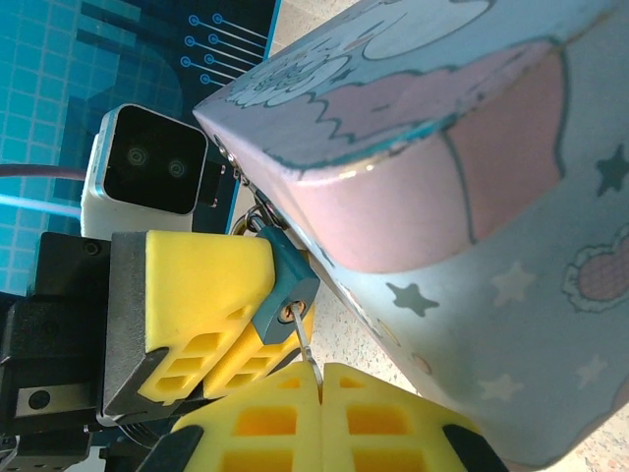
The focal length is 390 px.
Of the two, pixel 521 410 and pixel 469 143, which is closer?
pixel 469 143

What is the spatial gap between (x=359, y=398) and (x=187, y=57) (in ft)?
2.497

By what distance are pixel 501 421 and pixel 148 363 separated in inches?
3.30

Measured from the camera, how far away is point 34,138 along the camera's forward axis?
0.632m

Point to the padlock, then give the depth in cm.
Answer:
[284, 285], 10.0 cm

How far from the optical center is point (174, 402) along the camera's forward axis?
0.123m

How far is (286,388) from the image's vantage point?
0.078m

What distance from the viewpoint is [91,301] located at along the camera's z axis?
0.465 feet

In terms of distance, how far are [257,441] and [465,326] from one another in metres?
0.038

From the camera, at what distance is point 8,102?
2.002 feet

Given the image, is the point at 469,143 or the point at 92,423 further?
the point at 92,423

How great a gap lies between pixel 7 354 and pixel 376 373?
191 millimetres

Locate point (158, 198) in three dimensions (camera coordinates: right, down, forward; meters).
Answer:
(-0.070, -0.019, 0.172)

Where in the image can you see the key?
(306, 356)

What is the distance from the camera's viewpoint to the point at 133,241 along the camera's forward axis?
11.6cm

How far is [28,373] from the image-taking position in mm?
127

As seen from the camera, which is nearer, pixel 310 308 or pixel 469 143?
pixel 469 143

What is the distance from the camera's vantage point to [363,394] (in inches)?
2.92

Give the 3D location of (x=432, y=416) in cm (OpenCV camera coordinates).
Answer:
(2.0, 3.1, 6.6)
